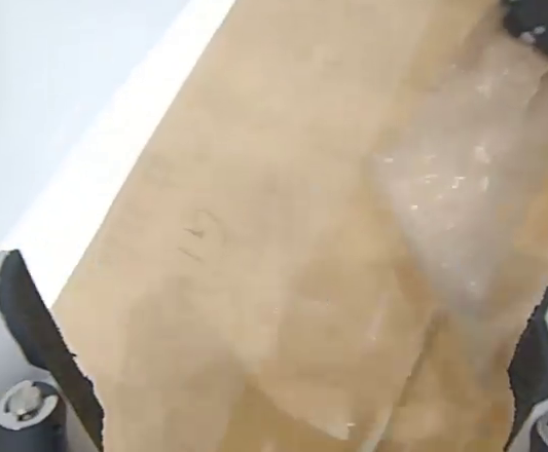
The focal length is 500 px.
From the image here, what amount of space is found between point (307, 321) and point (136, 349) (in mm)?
57

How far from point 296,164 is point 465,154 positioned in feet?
0.176

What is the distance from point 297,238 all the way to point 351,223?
1.8 cm

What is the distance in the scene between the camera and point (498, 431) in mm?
122

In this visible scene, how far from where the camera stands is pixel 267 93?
0.181 meters

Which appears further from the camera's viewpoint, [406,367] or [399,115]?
[399,115]

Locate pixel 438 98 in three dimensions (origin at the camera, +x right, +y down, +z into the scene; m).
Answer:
(0.054, -0.042, 0.163)

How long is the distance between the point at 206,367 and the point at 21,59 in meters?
1.653

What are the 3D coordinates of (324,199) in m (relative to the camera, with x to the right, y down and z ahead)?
(0.016, -0.008, 0.160)

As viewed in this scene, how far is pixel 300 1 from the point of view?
0.194 meters

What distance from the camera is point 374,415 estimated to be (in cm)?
13.2

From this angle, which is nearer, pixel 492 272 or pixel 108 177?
pixel 492 272

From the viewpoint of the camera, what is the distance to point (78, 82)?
1.421 meters

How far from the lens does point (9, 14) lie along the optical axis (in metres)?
1.621

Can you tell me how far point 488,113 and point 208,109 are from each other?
3.80 inches

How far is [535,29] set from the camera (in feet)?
0.515

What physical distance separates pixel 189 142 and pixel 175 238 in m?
0.037

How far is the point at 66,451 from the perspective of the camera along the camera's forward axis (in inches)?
2.92

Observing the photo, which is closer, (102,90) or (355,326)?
(355,326)

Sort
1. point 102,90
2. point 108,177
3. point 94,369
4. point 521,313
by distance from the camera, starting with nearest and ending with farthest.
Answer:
point 521,313 < point 94,369 < point 108,177 < point 102,90

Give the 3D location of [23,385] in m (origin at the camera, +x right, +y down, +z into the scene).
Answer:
(-0.041, 0.026, 0.078)

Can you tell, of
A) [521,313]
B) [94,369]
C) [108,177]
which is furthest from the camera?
[108,177]

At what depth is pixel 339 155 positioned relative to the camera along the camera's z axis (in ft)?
0.539
